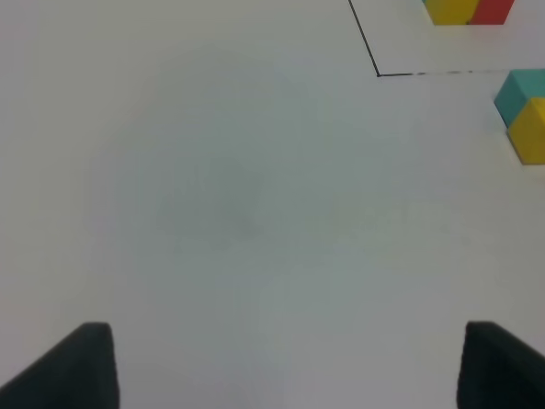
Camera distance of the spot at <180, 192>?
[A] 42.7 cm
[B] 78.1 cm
A
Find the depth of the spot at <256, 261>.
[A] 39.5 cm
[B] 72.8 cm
A
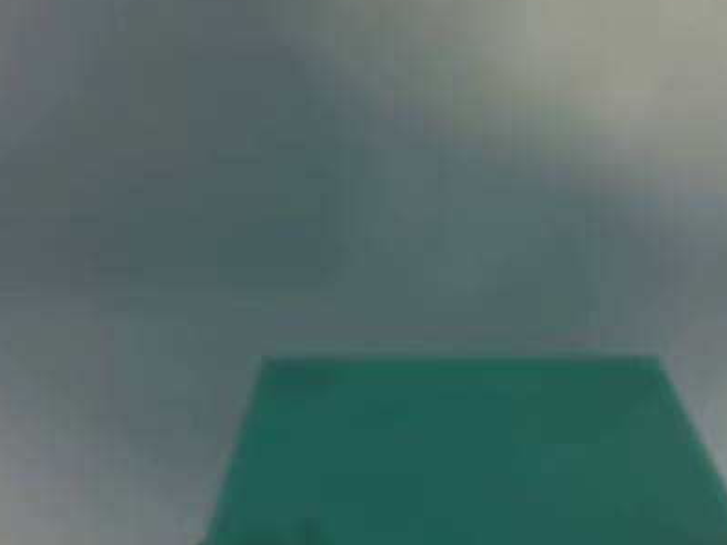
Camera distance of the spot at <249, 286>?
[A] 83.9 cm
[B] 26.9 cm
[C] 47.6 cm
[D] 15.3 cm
D
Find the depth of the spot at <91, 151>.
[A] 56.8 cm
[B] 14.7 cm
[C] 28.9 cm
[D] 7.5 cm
B
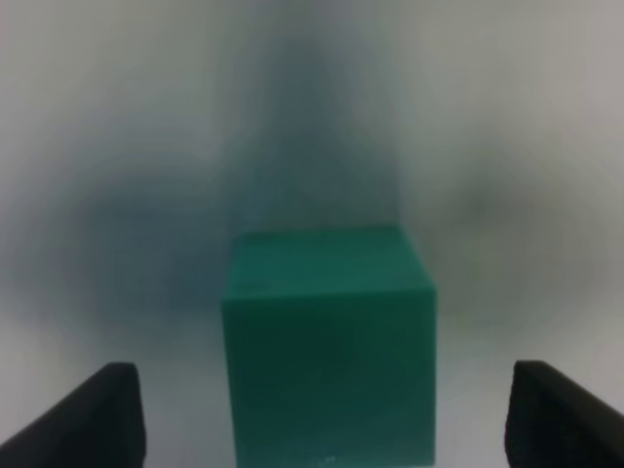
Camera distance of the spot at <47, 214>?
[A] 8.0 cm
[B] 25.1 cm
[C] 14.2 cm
C
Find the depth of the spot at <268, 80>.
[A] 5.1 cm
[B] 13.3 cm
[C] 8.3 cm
B
